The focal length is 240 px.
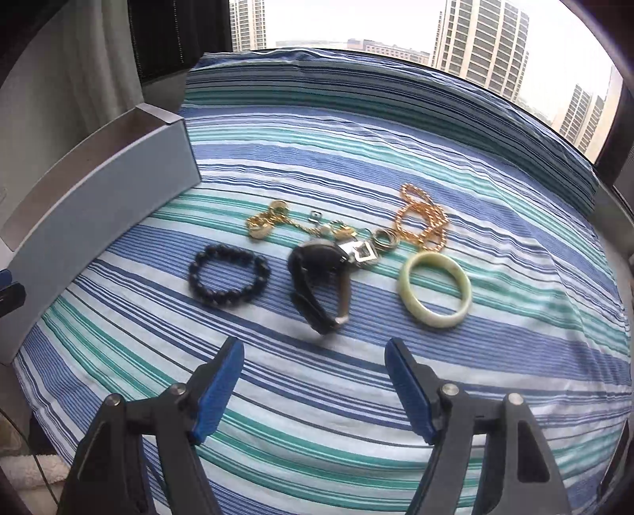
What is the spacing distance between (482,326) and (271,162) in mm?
333

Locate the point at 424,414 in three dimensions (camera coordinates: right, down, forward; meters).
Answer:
(0.038, 0.048, 0.066)

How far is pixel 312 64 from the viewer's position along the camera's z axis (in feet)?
1.288

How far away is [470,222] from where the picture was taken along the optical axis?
0.864 feet

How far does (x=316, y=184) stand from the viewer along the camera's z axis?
0.291 m

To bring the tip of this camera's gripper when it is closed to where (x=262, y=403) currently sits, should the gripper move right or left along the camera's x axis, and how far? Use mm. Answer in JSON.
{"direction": "left", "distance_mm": 39}

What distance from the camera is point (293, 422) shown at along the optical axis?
152mm

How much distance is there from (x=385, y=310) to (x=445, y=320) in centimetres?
5.5

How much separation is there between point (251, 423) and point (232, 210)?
22.2cm

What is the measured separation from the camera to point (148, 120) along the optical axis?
11.14 inches

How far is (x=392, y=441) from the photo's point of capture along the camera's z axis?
0.464ft

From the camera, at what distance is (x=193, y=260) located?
0.228 m

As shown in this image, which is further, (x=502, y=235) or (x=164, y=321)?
(x=502, y=235)

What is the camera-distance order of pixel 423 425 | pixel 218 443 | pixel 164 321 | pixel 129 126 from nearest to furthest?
pixel 423 425
pixel 218 443
pixel 164 321
pixel 129 126

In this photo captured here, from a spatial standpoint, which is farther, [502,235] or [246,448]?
[502,235]

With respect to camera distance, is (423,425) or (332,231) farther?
(332,231)

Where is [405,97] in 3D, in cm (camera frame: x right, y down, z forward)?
(19.8, -37.7, 39.1)

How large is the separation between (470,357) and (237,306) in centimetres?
21.1

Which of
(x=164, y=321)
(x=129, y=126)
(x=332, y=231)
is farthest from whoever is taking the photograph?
(x=129, y=126)

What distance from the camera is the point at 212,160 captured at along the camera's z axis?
33.1 centimetres

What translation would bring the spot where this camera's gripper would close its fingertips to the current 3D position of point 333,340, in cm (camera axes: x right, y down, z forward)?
(1.5, 1.6, 5.7)

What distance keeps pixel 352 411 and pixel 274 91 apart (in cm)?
62.0

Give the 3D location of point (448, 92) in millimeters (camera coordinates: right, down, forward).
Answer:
(286, -385, 347)

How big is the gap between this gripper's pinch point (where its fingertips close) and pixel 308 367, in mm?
57

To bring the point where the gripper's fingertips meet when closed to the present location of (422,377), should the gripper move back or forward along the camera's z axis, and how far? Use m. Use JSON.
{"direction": "back", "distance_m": 0.050}

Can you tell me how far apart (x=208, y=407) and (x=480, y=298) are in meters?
0.249

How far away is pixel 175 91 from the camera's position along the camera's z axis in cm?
50.6
